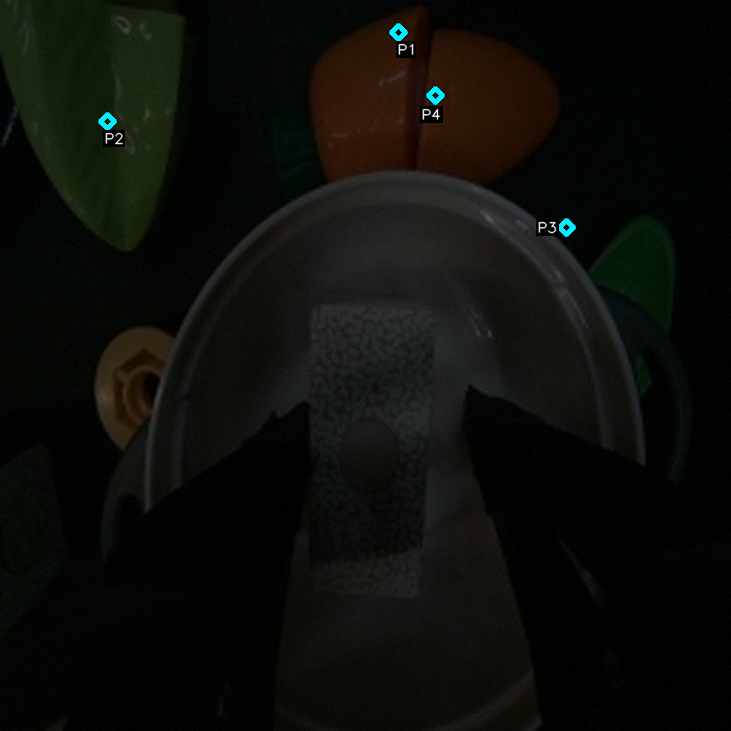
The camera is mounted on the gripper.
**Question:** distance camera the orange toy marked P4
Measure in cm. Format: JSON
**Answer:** {"answer_cm": 10.5}

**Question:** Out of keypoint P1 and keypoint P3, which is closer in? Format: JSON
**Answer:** {"answer": "keypoint P1"}

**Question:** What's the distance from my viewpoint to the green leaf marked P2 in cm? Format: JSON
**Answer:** {"answer_cm": 11.1}

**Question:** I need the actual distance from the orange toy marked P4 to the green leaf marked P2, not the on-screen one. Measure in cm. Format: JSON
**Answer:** {"answer_cm": 8.1}

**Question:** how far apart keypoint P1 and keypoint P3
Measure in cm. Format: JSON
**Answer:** {"answer_cm": 8.2}

